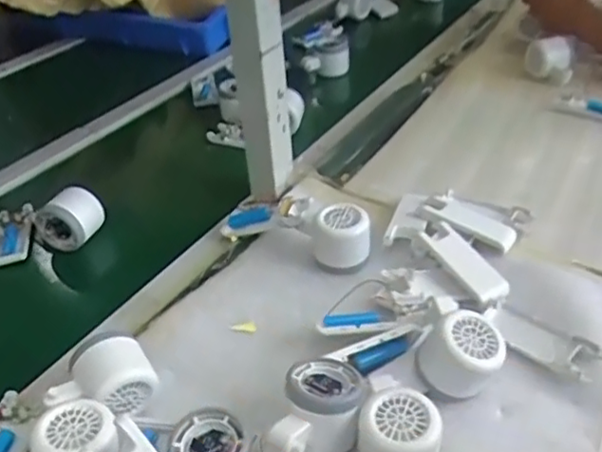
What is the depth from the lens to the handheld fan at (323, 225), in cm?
66.6
